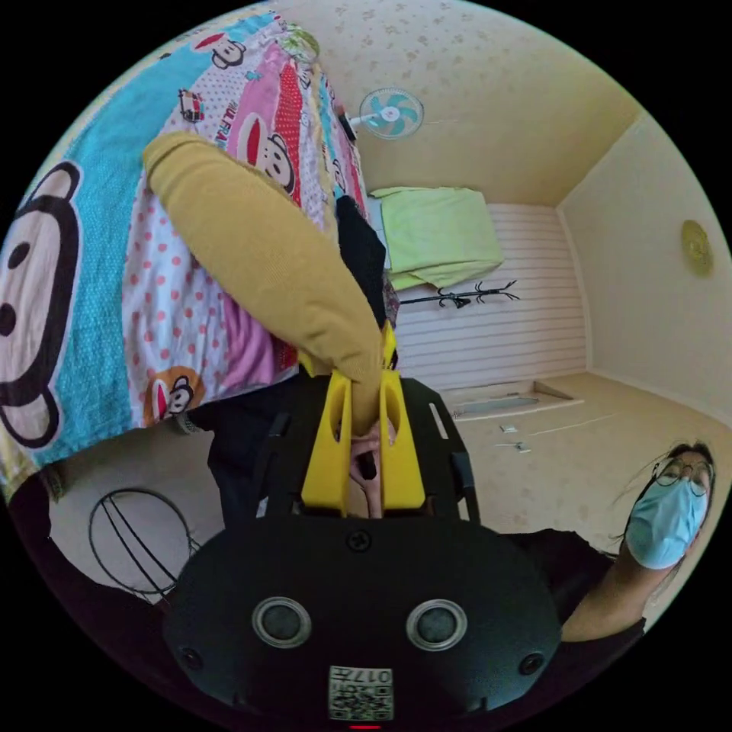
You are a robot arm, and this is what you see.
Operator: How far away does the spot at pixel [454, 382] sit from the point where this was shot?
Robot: about 2.41 m
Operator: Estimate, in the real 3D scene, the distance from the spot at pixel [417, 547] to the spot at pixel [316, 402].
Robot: about 0.07 m
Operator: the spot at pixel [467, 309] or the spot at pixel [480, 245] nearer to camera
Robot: the spot at pixel [480, 245]
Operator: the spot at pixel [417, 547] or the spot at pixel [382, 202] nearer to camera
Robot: the spot at pixel [417, 547]
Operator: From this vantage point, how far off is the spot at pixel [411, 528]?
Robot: about 0.05 m
